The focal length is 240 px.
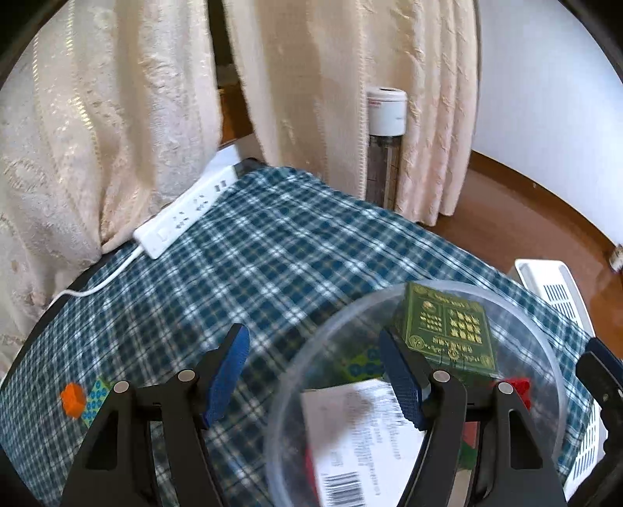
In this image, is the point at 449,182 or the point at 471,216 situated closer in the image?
the point at 449,182

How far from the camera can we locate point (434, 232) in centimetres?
128.0

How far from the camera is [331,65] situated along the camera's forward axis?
0.29 meters

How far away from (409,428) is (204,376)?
0.11 meters

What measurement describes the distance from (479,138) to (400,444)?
256.2 centimetres

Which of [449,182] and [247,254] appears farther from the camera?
[449,182]

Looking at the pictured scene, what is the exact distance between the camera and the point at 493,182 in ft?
5.39

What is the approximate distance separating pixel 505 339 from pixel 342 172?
412mm

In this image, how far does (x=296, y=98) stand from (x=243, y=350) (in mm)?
436

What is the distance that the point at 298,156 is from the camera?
466 mm

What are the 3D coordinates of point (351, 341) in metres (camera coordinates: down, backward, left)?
(0.056, -0.166, -0.029)

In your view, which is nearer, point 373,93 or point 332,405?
point 332,405

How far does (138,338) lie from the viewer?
0.20m

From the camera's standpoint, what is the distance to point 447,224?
1.32 m

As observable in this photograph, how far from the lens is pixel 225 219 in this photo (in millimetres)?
310

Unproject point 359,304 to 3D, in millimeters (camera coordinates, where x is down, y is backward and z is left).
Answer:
(29, -171, -35)

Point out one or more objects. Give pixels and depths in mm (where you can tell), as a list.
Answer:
- blue-and-white plaid cloth (253, 254): 263 mm
- clear round plastic bowl (545, 343)
- glossy green box (451, 327): 124 mm
- orange block (73, 399)
- red toy brick (520, 390)
- flat white power strip (187, 210): 305 mm

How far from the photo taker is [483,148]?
66.56 inches
